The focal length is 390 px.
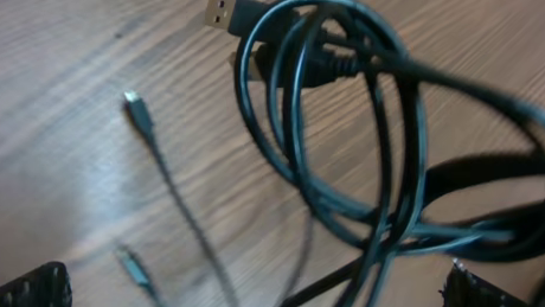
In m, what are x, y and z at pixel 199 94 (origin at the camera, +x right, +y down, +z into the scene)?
(-0.059, -0.048, 0.311)

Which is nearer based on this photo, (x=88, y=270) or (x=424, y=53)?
(x=88, y=270)

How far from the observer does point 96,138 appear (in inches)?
10.66

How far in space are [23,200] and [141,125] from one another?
0.09 meters

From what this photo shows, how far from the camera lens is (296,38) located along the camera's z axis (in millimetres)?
113

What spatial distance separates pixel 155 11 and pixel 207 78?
66 mm

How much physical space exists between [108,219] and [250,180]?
0.11 metres

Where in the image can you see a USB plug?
(220, 12)

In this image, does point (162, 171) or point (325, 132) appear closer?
point (162, 171)

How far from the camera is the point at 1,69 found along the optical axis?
0.816 feet

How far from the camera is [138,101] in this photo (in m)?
0.29

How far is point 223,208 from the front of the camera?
309mm

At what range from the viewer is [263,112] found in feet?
1.10

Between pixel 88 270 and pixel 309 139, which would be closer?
pixel 88 270

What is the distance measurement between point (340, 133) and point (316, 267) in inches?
4.97

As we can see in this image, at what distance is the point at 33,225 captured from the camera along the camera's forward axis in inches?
9.73

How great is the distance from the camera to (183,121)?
0.30 metres

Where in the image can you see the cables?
(357,114)

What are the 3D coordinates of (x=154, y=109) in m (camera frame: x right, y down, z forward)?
(-0.090, -0.034, 0.293)
